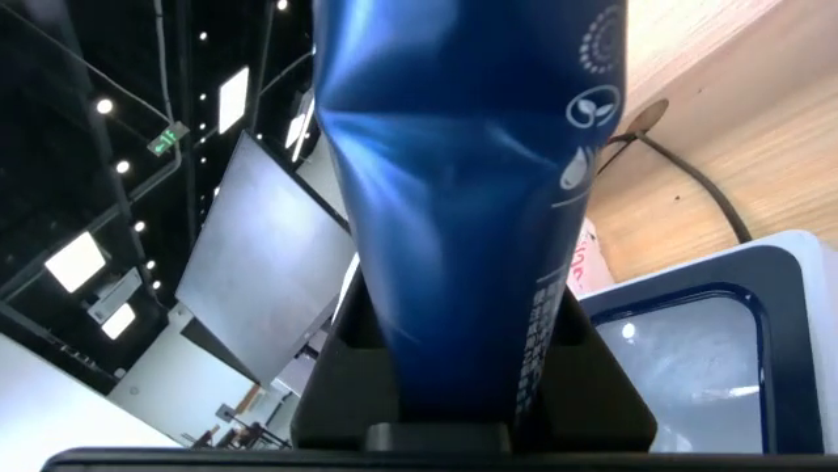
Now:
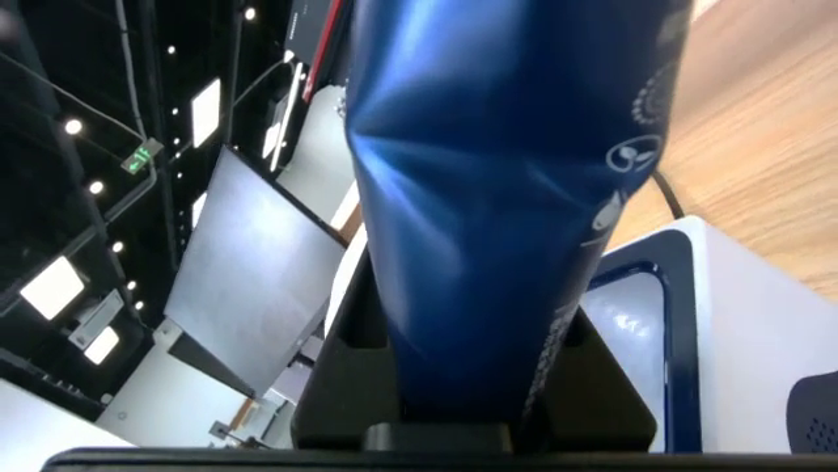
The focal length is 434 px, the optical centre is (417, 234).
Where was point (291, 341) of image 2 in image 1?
[298, 334]
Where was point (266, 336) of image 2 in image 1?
[273, 327]
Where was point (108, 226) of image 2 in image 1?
[131, 205]
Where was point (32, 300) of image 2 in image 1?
[55, 272]
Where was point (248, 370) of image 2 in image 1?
[255, 359]
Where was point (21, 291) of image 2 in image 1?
[46, 263]
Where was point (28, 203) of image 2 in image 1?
[57, 178]
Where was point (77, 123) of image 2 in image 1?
[109, 103]
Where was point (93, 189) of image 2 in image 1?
[120, 168]
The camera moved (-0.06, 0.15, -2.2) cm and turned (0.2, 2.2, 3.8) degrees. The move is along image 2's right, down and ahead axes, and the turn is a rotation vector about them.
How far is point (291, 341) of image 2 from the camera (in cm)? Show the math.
Match in image 1: (298, 334)
Lens distortion: small
Without the rotation = (298, 334) rotated by (-0.2, -2.2, -3.8) degrees = (287, 345)
Disparity in x = 287 − 291 = -4 px, too small to triangulate
Depth ≈ 80.2 cm
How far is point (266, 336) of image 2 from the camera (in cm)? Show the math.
Match in image 1: (273, 327)
Lens distortion: small
Without the rotation = (273, 327) rotated by (-0.2, -2.2, -3.8) degrees = (261, 340)
Disparity in x = 261 − 266 = -5 px, too small to triangulate
Depth ≈ 81.7 cm
